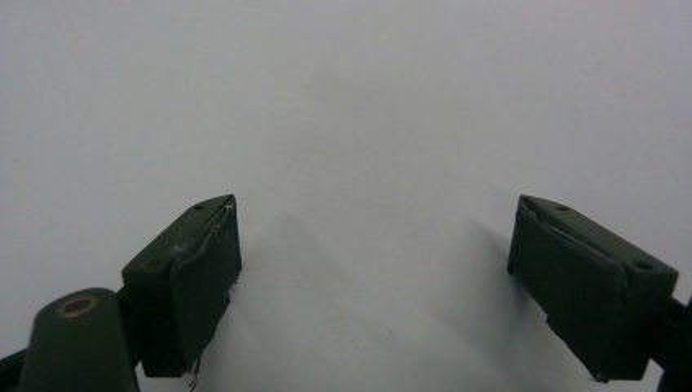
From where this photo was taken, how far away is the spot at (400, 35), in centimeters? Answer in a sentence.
From the lens, the spot at (400, 35) is about 15.3cm away.

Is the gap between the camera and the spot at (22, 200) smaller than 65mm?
No.

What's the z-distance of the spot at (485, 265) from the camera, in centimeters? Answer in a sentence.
The depth of the spot at (485, 265) is 10.5cm.

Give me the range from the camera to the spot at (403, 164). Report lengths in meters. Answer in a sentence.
Seen from the camera, the spot at (403, 164) lies at a depth of 0.121m.

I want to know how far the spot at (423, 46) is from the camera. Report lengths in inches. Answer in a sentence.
The spot at (423, 46) has a depth from the camera of 5.9in.

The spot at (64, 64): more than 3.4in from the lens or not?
Yes.

